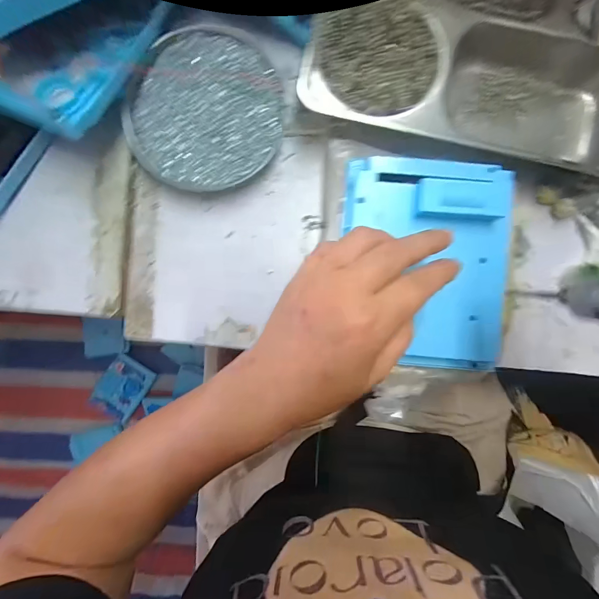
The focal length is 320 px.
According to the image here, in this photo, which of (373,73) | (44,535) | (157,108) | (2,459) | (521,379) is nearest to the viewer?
(44,535)

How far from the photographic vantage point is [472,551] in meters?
0.29

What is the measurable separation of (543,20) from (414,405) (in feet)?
1.21

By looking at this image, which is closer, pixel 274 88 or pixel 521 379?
pixel 274 88

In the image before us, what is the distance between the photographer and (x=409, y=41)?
0.26 metres

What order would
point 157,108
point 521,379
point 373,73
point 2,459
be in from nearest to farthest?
point 373,73 → point 157,108 → point 521,379 → point 2,459

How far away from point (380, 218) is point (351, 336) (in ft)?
0.40

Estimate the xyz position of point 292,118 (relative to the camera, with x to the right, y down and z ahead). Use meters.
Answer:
(-0.006, -0.164, 0.294)

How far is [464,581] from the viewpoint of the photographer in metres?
0.15

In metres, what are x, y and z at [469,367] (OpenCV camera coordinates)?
(0.136, 0.054, 0.260)

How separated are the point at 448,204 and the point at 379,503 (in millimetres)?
310

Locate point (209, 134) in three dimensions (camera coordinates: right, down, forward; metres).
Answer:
(-0.082, -0.150, 0.296)

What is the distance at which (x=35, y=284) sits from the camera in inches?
11.77

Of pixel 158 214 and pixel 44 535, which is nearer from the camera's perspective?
pixel 44 535

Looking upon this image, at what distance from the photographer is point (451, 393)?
0.35m

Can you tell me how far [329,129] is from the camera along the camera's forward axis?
0.30m

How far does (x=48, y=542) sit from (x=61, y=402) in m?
1.23

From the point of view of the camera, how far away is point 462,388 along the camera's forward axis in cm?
35.3

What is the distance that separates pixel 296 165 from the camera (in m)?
0.30

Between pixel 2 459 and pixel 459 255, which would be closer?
pixel 459 255

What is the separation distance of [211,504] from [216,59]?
0.46 m

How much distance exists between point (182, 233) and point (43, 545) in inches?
9.72

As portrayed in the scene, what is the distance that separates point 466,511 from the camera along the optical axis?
0.31 metres
